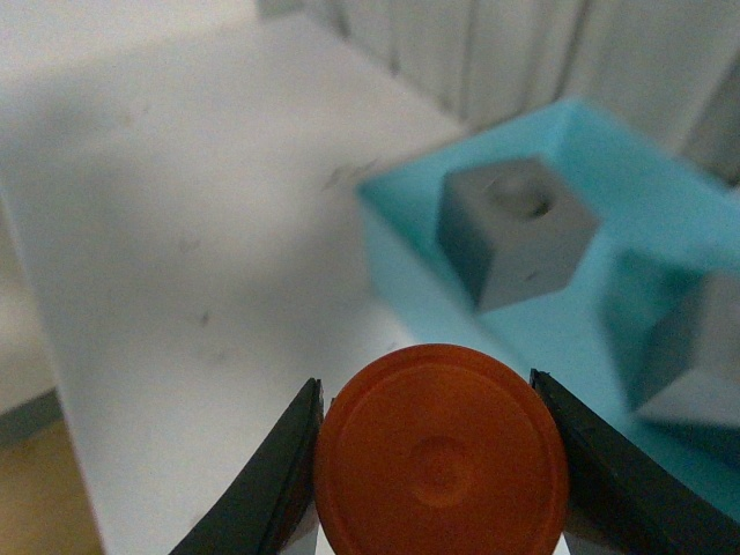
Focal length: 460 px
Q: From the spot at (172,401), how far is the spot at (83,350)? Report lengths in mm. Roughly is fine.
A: about 90 mm
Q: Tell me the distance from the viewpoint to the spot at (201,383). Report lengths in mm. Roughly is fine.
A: about 340 mm
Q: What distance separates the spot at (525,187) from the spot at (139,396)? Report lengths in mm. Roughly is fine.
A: about 330 mm
